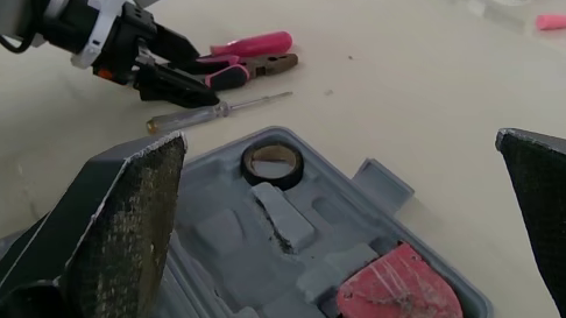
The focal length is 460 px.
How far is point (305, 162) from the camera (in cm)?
33.7
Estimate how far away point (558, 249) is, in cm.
8.0
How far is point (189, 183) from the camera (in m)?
0.32
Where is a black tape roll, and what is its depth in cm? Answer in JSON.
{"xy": [273, 152], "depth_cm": 34.2}
